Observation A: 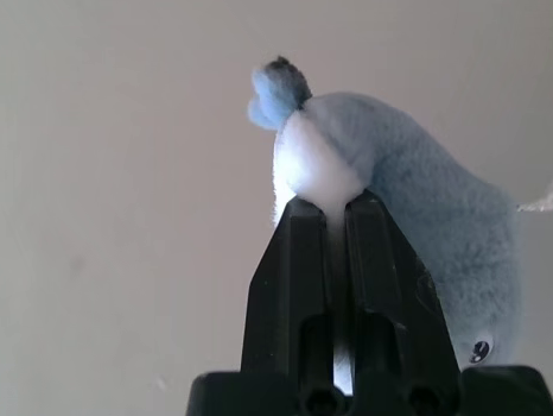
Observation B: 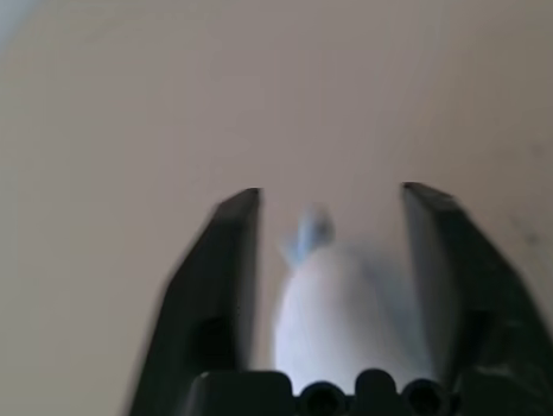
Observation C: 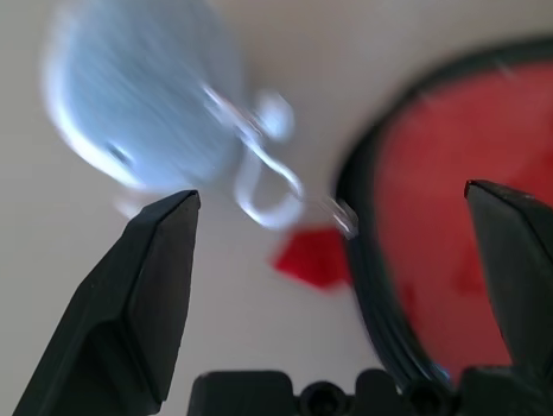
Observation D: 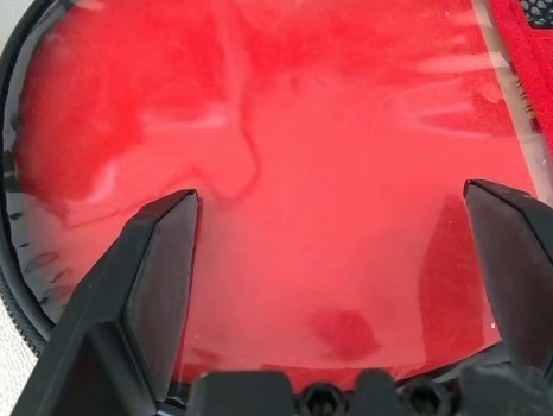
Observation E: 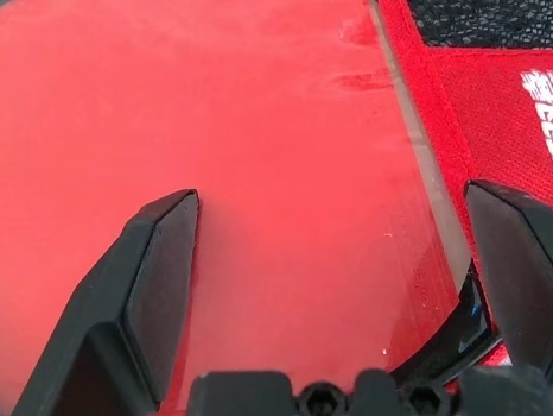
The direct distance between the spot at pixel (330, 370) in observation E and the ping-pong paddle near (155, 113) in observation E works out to 3.5 inches.
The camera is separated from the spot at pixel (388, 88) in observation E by 5.9 inches.
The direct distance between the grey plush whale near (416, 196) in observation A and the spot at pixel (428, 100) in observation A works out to 4.5 inches.
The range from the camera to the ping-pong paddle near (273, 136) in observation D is 5.7 inches.
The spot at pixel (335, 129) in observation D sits 5.7 inches from the camera.
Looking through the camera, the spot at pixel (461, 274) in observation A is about 4.7 inches away.
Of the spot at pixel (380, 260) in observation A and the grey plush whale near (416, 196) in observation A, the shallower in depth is the spot at pixel (380, 260) in observation A.
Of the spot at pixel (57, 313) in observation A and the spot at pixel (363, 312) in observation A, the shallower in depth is the spot at pixel (363, 312) in observation A.
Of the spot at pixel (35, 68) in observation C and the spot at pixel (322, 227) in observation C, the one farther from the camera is the spot at pixel (35, 68) in observation C.
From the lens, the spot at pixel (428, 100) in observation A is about 8.7 inches away.
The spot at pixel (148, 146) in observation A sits 13.1 inches from the camera.
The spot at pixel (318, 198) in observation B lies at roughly 11.8 inches from the camera.
